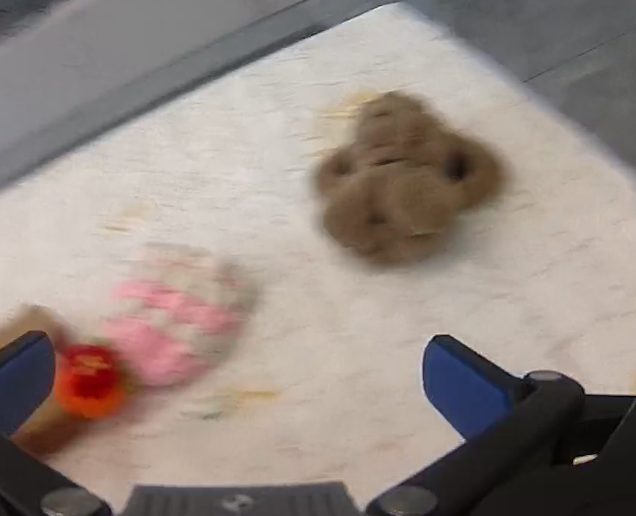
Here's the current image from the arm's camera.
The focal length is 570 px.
### 30 in — is pixel x=104, y=305 closer than that to the camera?
A. No
B. Yes
B. Yes

### Relative to the camera, is pixel x=286, y=353 farther off than pixel x=248, y=263?
A. No
B. Yes
A. No

### hey which is further back, pixel x=128, y=146 or pixel x=237, y=267
A. pixel x=128, y=146
B. pixel x=237, y=267
A. pixel x=128, y=146

### How far would I have to move to get from pixel x=104, y=305 to pixel x=286, y=353 in a straight line?
A. 6.4 in
B. 10.6 in
A. 6.4 in

### Using depth, how far is pixel x=378, y=82 from pixel x=128, y=146?
A. 10.3 in
B. 4.7 in
C. 2.2 in
D. 22.6 in
A. 10.3 in

### how far pixel x=237, y=267 from pixel x=11, y=231
A. 6.9 in
B. 2.3 in
C. 4.0 in
D. 12.2 in
D. 12.2 in

